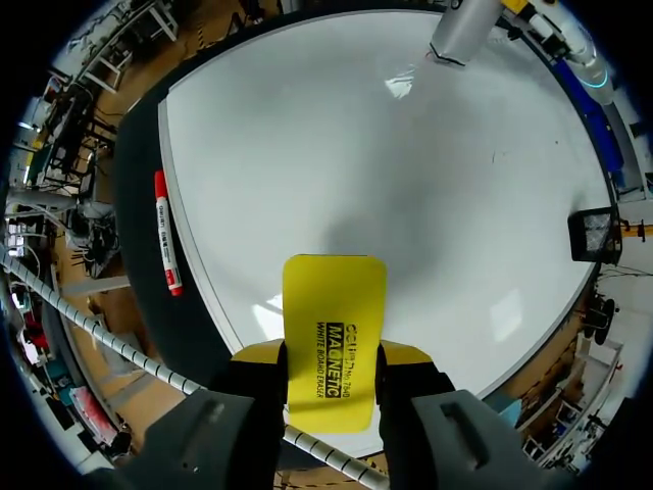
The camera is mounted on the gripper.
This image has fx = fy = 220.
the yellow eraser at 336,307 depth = 3.7 inches
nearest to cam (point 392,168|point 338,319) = point 338,319
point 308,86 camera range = 7.1 inches
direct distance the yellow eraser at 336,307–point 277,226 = 4.3 inches
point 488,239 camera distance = 7.0 inches
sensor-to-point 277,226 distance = 7.1 inches
